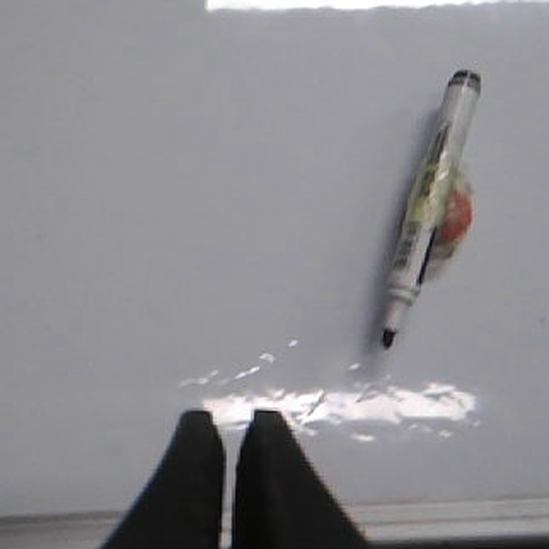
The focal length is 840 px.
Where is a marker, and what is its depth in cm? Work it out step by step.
Location: (430, 193)
Edge pixels: (384, 346), (468, 71)
Apparent span = √((468 − 384)² + (346 − 71)²) = 288 px
Physical span ≈ 13.3 cm
Distance = focal length × physical span / apparent span = 840 × 13.3 / 288 = 38.8 cm
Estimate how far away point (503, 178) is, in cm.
40.0
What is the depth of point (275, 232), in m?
0.38
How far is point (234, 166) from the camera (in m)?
0.39
